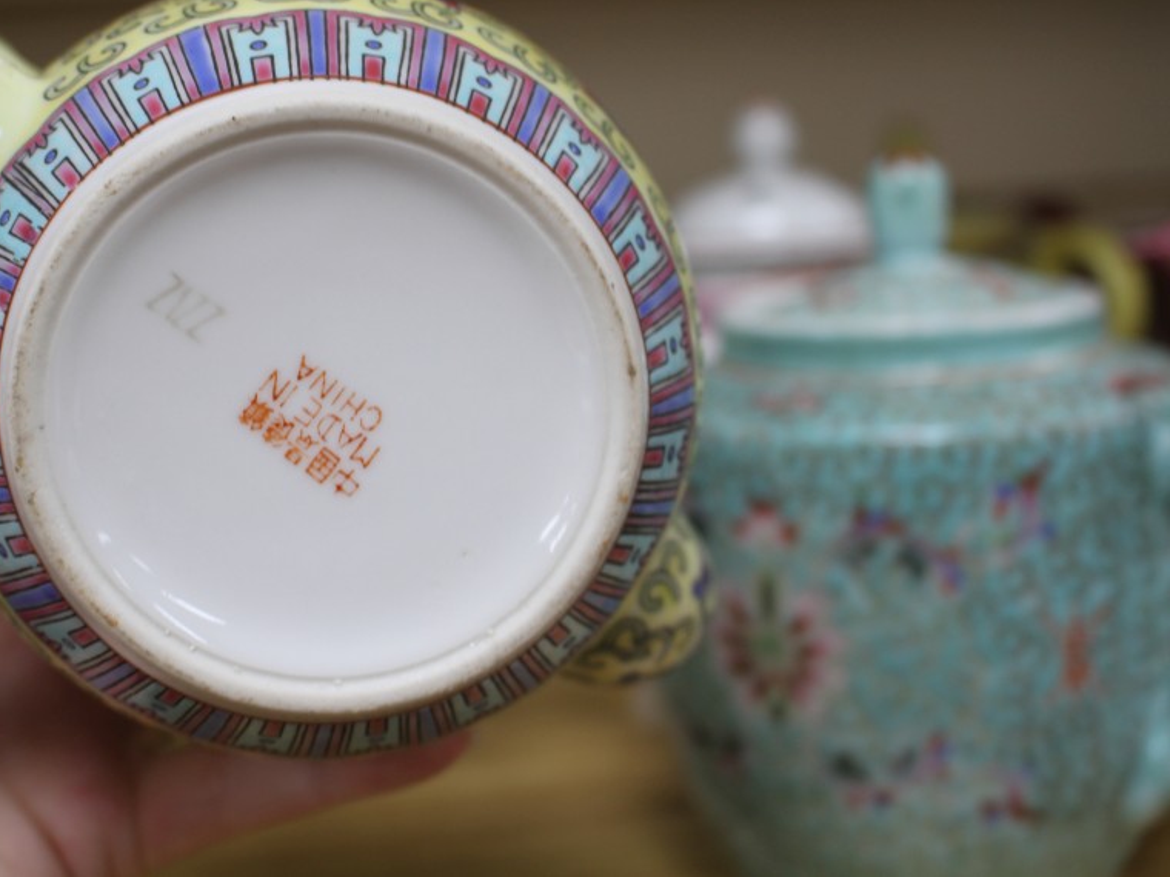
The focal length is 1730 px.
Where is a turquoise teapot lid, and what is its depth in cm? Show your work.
Location: (912, 294)
Endpoints: (727, 313), (1090, 288)
Span in pixels = sqrt((1090 - 727)^2 + (313 - 288)^2) = 364 px
Actual span: about 6.8 cm
Depth = focal length * actual span / span in pixels = 1730 * 6.8 / 364 = 32.3 cm
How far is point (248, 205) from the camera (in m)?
0.226
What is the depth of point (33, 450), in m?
0.222
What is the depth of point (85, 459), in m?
0.226
